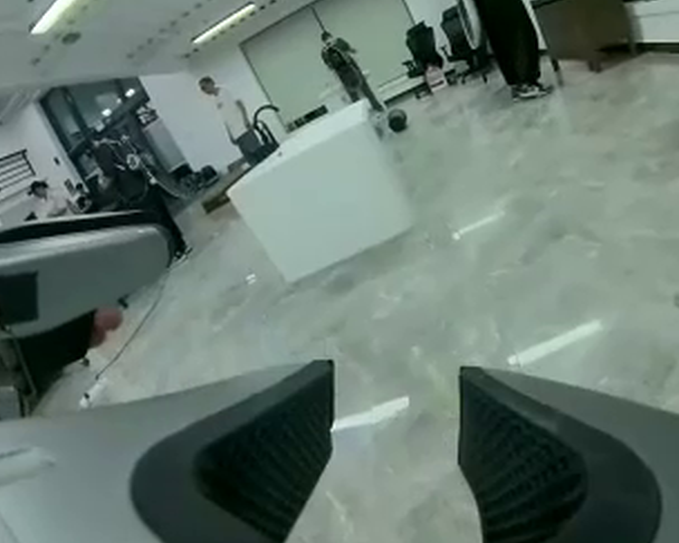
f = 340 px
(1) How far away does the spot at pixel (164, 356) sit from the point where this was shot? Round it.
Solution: It's about 185 centimeters away.
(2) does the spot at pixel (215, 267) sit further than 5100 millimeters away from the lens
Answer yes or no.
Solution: No.
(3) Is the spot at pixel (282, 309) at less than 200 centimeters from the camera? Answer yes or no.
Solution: Yes.
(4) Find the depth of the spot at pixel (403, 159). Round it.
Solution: The camera is 253 centimeters from the spot at pixel (403, 159).
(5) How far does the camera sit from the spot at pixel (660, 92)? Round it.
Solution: 118 centimeters, roughly.
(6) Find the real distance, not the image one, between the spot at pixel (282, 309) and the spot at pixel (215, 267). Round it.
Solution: Estimated: 138 centimeters.
